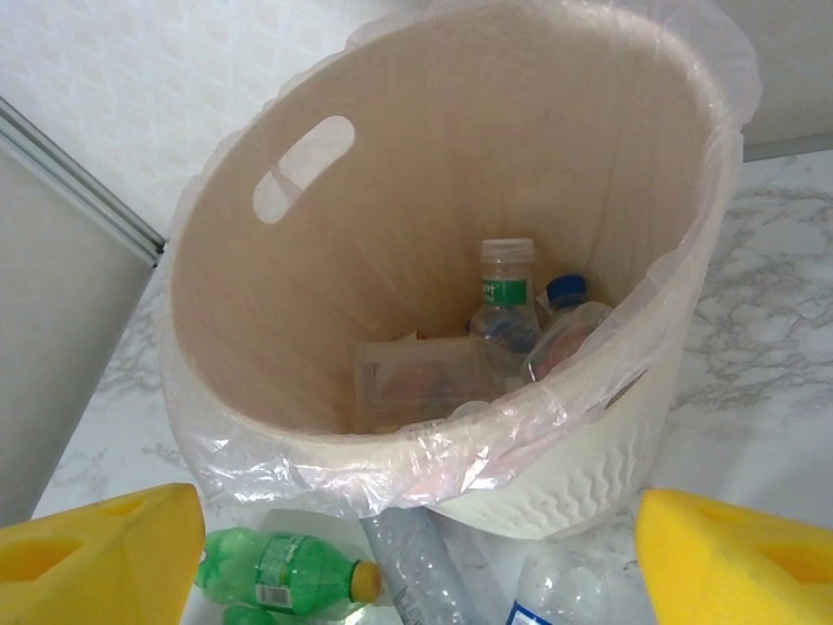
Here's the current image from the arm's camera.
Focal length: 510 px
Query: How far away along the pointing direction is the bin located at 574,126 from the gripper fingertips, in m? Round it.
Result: approximately 0.27m
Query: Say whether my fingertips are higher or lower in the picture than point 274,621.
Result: higher
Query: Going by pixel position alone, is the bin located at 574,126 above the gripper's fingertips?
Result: yes
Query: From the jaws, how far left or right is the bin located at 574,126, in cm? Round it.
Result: 9cm to the right
